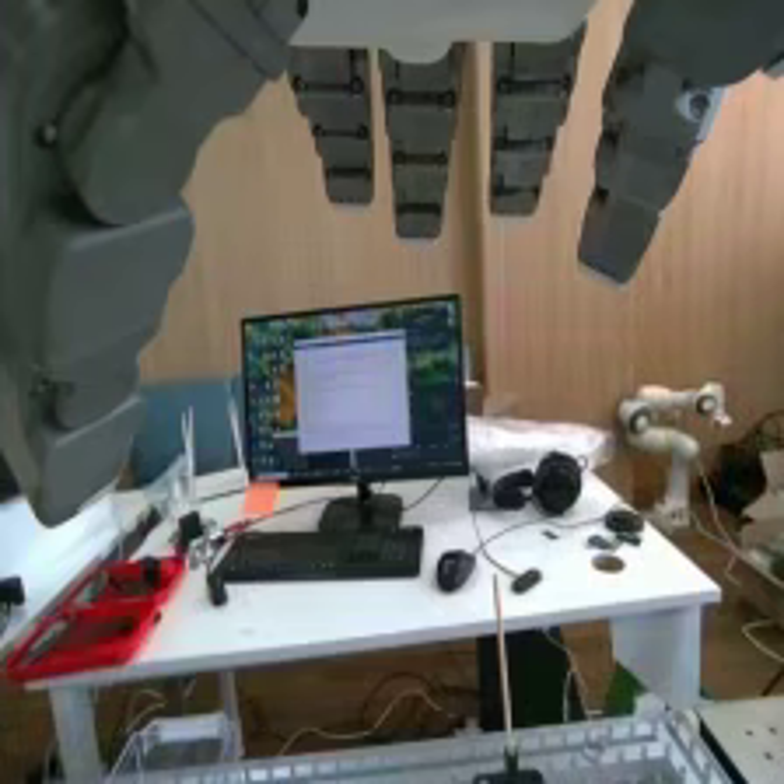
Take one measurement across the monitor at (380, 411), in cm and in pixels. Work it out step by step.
True span ≈ 53.9 cm
Edge pixels: (245, 421), (462, 406)
Span in the image = √((462 - 245)² + (421 - 406)²) = 218 px
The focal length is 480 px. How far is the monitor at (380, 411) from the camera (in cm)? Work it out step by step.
Depth = focal length · true span / span in the image = 480 · 53.9 / 218 = 118.7 cm
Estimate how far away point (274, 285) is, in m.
2.69
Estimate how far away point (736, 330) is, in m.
2.77
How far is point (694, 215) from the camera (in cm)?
266.5
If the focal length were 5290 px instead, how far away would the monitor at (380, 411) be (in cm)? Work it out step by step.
Depth = focal length · true span / span in the image = 5290 · 53.9 / 218 = 1307.9 cm
